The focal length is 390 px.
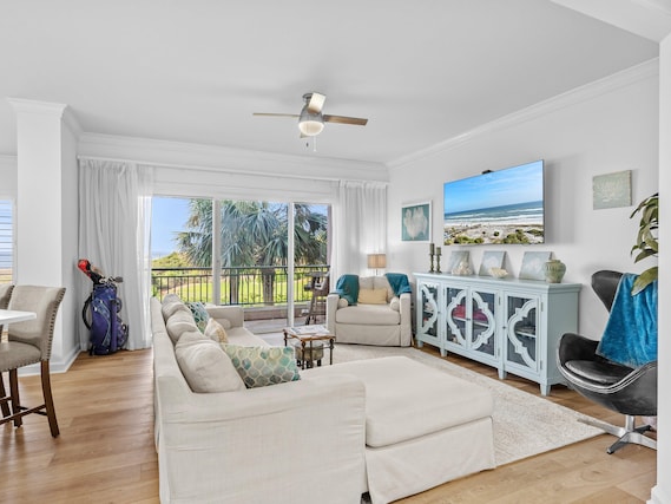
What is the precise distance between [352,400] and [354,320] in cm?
316

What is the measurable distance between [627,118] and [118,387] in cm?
479

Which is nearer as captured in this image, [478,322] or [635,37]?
[635,37]

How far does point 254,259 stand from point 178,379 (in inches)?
168

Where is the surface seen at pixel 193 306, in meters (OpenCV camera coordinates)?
(-1.17, 0.45, 3.22)

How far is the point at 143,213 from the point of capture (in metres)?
4.90

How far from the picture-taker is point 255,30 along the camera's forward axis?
248cm

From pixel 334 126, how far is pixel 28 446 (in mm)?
3811

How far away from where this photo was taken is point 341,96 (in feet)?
11.6

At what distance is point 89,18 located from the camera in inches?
91.7

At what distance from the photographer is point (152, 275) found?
518cm

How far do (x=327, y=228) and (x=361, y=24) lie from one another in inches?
154

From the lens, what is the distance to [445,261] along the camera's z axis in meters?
5.06

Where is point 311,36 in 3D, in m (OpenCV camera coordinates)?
(-0.15, -1.40, 2.55)

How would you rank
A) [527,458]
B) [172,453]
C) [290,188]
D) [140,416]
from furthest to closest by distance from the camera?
[290,188]
[140,416]
[527,458]
[172,453]

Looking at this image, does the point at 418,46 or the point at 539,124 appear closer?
the point at 418,46

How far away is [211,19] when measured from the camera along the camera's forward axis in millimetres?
2355

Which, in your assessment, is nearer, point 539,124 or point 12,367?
point 12,367

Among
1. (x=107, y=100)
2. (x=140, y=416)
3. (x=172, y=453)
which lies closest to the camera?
(x=172, y=453)

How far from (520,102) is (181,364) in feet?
11.9

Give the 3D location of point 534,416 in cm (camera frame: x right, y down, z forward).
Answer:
(144, 118, 286)

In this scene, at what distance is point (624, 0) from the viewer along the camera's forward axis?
61.5 inches

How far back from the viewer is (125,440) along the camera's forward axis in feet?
8.13
